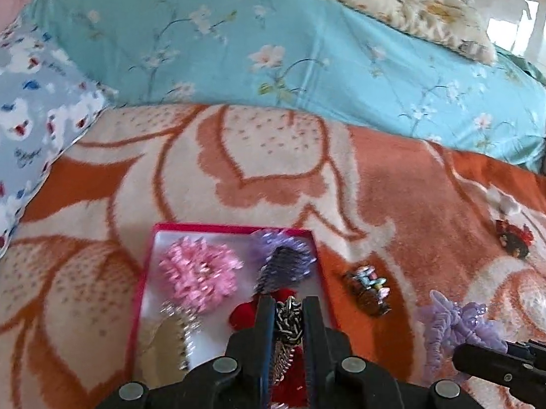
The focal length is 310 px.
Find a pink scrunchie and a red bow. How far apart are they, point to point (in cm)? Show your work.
Pink scrunchie: pixel (199, 271), depth: about 32.7 cm
Red bow: pixel (245, 315), depth: about 30.1 cm
Difference across the image: about 6.8 cm
Depth difference = 32.7 - 30.1 = 2.6 cm
Distance = sqrt(difference across the image^2 + depth difference^2) = sqrt(6.8^2 + 2.6^2) = 7.3 cm
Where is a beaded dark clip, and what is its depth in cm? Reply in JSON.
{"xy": [369, 291], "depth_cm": 38.7}
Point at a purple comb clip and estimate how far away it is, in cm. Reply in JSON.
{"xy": [284, 262], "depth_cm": 35.9}
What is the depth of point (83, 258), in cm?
32.8
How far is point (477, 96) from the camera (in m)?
0.630
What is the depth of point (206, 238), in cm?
39.2
